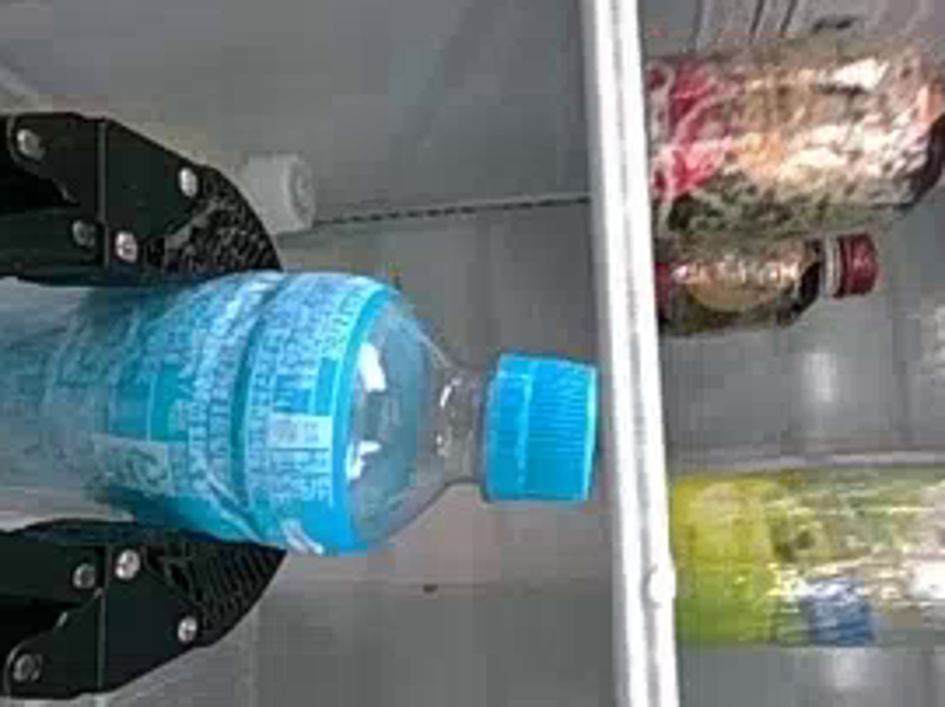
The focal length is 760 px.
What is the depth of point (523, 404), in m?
0.161
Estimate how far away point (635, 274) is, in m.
0.207
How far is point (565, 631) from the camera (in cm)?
54.8
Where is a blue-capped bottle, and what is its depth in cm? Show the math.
Position in the image: (243, 407)
Edge pixels: (246, 274), (246, 540)
Apparent size = 540 − 274 = 266 px
Physical size ≈ 5.3 cm
Distance = focal length × physical size / apparent size = 760 × 5.3 / 266 = 15.1 cm
